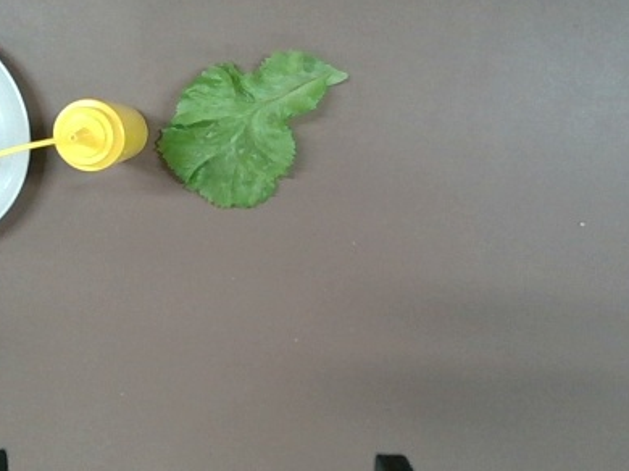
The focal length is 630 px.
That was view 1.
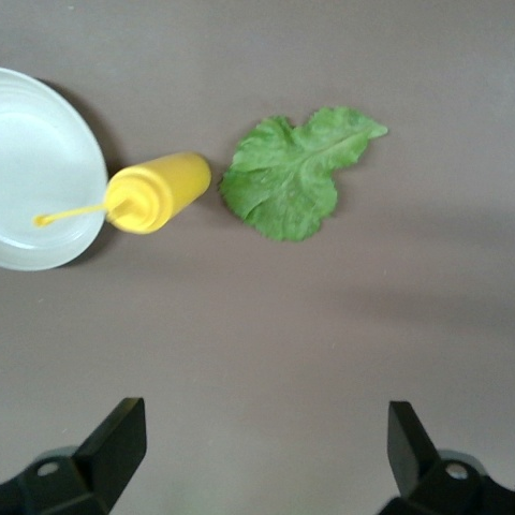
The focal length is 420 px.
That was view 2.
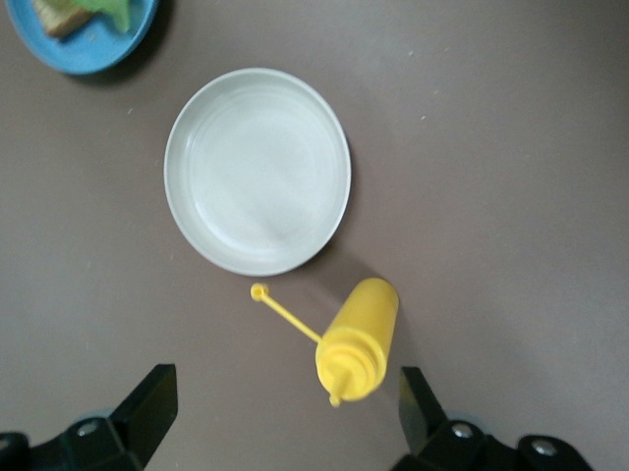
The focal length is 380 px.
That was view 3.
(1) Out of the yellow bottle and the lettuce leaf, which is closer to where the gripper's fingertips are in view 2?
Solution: yellow bottle
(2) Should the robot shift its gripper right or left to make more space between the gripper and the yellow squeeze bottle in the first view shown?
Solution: right
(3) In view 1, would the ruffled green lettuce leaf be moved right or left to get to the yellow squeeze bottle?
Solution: left
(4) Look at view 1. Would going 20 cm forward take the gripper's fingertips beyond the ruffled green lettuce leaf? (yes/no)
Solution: no
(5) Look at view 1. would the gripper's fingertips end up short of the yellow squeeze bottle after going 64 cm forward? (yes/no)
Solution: no
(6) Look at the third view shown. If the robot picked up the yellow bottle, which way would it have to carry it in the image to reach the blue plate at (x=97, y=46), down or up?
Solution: up
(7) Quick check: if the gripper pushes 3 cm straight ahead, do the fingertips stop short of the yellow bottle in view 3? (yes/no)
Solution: yes
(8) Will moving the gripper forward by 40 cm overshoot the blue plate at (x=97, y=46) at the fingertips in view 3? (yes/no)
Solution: yes
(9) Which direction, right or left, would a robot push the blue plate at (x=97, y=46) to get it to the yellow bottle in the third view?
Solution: right
